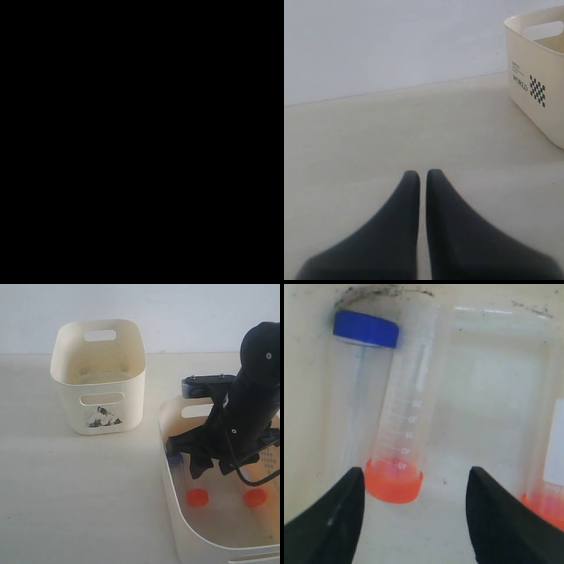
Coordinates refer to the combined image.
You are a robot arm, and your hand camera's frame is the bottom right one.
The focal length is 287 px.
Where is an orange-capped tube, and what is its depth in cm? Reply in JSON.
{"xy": [394, 485], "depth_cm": 15.8}
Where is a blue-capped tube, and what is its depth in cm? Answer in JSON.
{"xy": [366, 329], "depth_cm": 14.0}
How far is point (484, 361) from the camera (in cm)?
16.3
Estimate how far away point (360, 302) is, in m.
0.154
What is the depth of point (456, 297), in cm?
15.4
